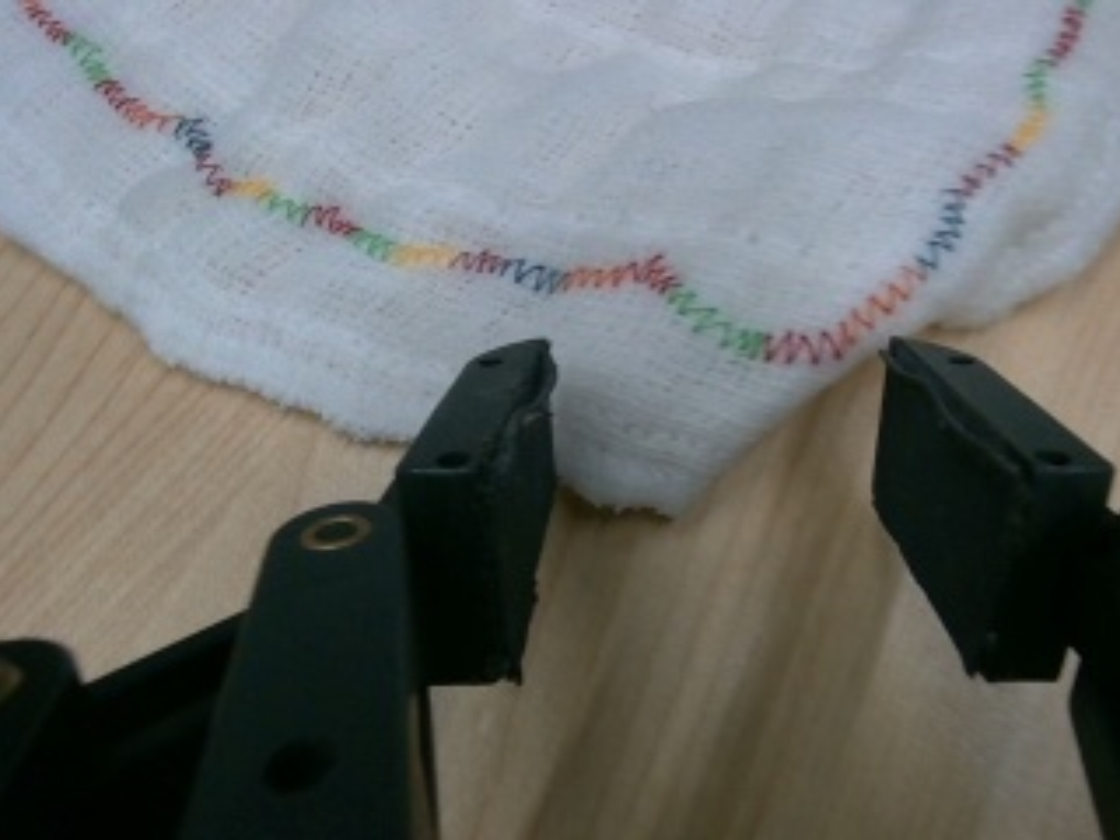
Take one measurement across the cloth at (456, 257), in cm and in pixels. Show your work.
Real size: about 17.4 cm
Opposite edges: (47, 257), (1090, 257)
Size in the image = 1090 - 47 = 1043 px
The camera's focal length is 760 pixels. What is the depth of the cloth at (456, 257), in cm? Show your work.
Depth = focal length * real size / size in the image = 760 * 17.4 / 1043 = 12.7 cm
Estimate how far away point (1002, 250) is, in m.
0.119
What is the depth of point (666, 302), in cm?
11.1
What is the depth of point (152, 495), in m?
0.111
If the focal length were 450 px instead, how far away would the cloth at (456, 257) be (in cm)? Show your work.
Depth = focal length * real size / size in the image = 450 * 17.4 / 1043 = 7.5 cm
